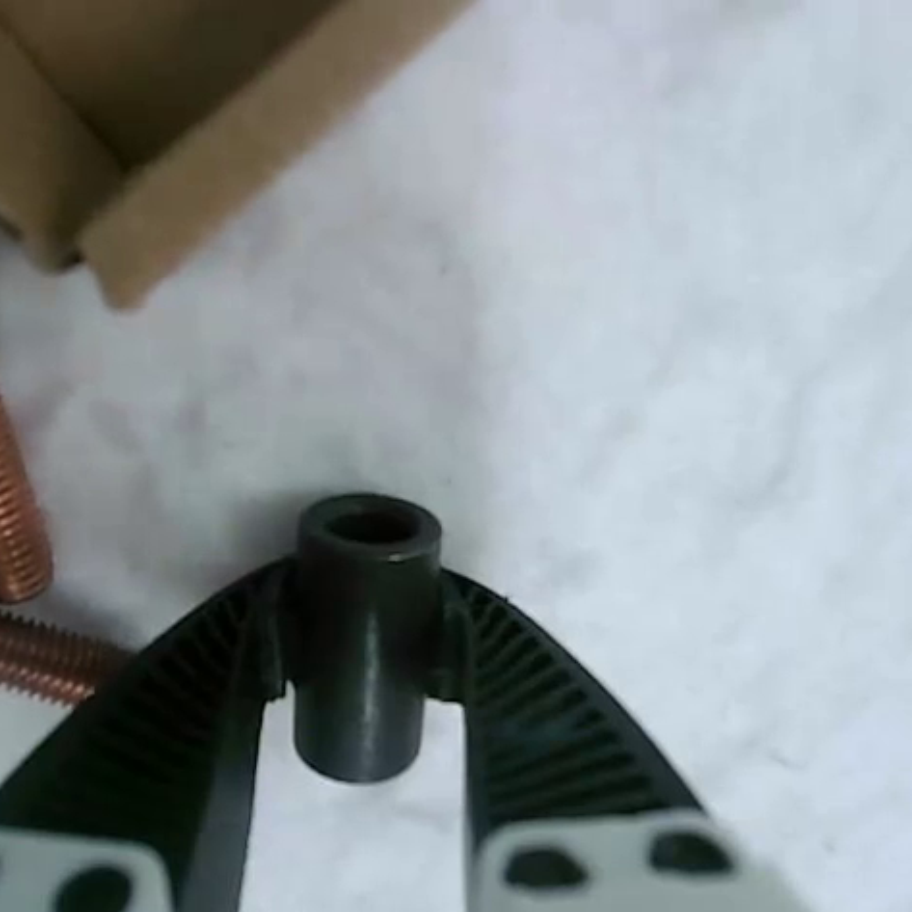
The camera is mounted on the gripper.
Query: Need the dark sleeve seen at <365, 639>'s length. Roughly is fine.
Result: 39 mm
Query: Edge to edge, how wide is the dark sleeve seen at <365, 639>? Roughly is fine.
Result: 18 mm
Query: How far away does the dark sleeve seen at <365, 639> sit from the point where this was shot? Roughly is fine.
Result: 111 mm
